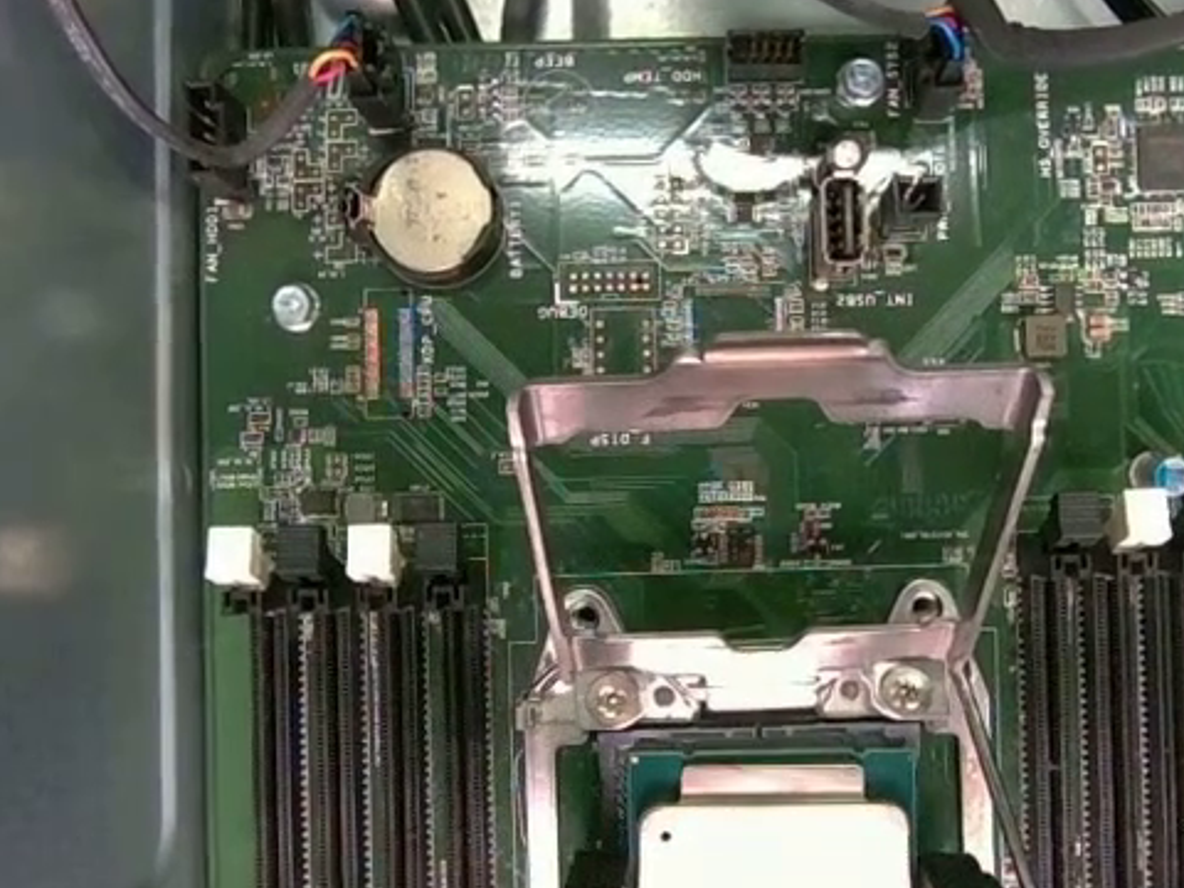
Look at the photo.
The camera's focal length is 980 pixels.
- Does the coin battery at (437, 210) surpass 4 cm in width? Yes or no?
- No.
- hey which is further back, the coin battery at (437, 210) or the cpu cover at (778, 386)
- The coin battery.
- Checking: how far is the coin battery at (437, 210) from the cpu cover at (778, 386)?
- 7.6 cm.
